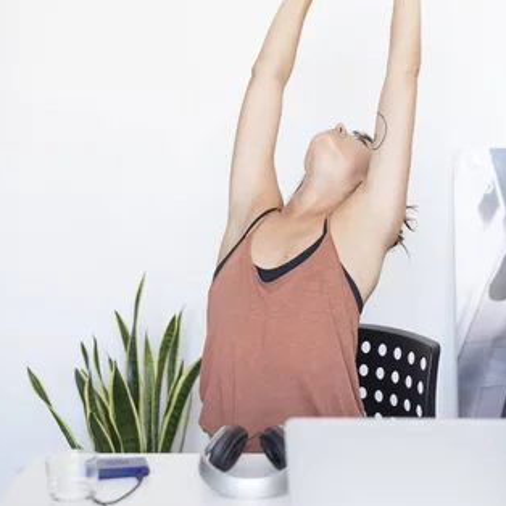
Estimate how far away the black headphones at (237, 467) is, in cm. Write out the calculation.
Endpoints: (199, 462), (285, 462)
Actual size ≈ 14.7 cm
Size in pixels = 285 - 199 = 86 px
Focal length ≈ 1080 px
Distance = focal length · actual size / size in pixels = 1080 · 14.7 / 86 = 184.6 cm
